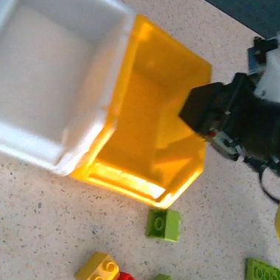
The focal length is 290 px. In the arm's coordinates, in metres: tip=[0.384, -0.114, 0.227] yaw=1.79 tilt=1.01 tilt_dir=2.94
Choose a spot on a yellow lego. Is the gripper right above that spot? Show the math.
Yellow lego: at (99, 270)
Going straight down, the gripper lands at: (8, 220)
Gap right in the picture: about 0.084 m
Gap up in the picture: about -0.042 m
Picture right, in the arm's axes = (cos(yaw), sin(yaw)) = (cos(1.79), sin(1.79)) = (-0.217, 0.976)
Picture up, in the arm's axes = (-sin(yaw), cos(yaw)) = (-0.976, -0.217)
Move = gap right * picture right + gap up * picture up = 0.084 * (-0.217, 0.976) + (-0.042) * (-0.976, -0.217) = (0.023, 0.091) m
New position = tip + move = (0.384, -0.114) + (0.023, 0.091) = (0.407, -0.023) m
Distance to move = sqrt(0.023^2 + 0.091^2) = 0.094 m
Lined up (within 0.02 m)? 0.094 >= 0.02, so no
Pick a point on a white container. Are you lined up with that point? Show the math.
White container: at (7, 143)
Going straight down, the gripper lands at: (8, 220)
Gap right in the picture: about -0.019 m
Gap up in the picture: about 0.060 m
Picture right, in the arm's axes = (cos(yaw), sin(yaw)) = (cos(1.79), sin(1.79)) = (-0.217, 0.976)
Picture up, in the arm's axes = (-sin(yaw), cos(yaw)) = (-0.976, -0.217)
Move = gap right * picture right + gap up * picture up = -0.019 * (-0.217, 0.976) + 0.060 * (-0.976, -0.217) = (-0.054, -0.032) m
New position = tip + move = (0.384, -0.114) + (-0.054, -0.032) = (0.330, -0.146) m
Distance to move = sqrt((-0.054)^2 + (-0.032)^2) = 0.063 m
Lined up (within 0.02 m)? 0.063 >= 0.02, so no
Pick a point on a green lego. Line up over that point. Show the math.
Green lego: at (163, 224)
Going straight down, the gripper lands at: (8, 220)
Gap right in the picture: about 0.157 m
Gap up in the picture: about -0.001 m
Picture right, in the arm's axes = (cos(yaw), sin(yaw)) = (cos(1.79), sin(1.79)) = (-0.217, 0.976)
Picture up, in the arm's axes = (-sin(yaw), cos(yaw)) = (-0.976, -0.217)
Move = gap right * picture right + gap up * picture up = 0.157 * (-0.217, 0.976) + (-0.001) * (-0.976, -0.217) = (-0.033, 0.153) m
New position = tip + move = (0.384, -0.114) + (-0.033, 0.153) = (0.351, 0.039) m
Distance to move = sqrt((-0.033)^2 + 0.153^2) = 0.157 m
Lined up before moving (within 0.02 m)? 0.157 >= 0.02, so no
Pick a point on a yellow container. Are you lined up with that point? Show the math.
Yellow container: at (145, 183)
Going straight down, the gripper lands at: (8, 220)
Gap right in the picture: about 0.119 m
Gap up in the picture: about 0.038 m
Picture right, in the arm's axes = (cos(yaw), sin(yaw)) = (cos(1.79), sin(1.79)) = (-0.217, 0.976)
Picture up, in the arm's axes = (-sin(yaw), cos(yaw)) = (-0.976, -0.217)
Move = gap right * picture right + gap up * picture up = 0.119 * (-0.217, 0.976) + 0.038 * (-0.976, -0.217) = (-0.063, 0.108) m
New position = tip + move = (0.384, -0.114) + (-0.063, 0.108) = (0.321, -0.006) m
Distance to move = sqrt((-0.063)^2 + 0.108^2) = 0.125 m
Lined up (within 0.02 m)? 0.125 >= 0.02, so no
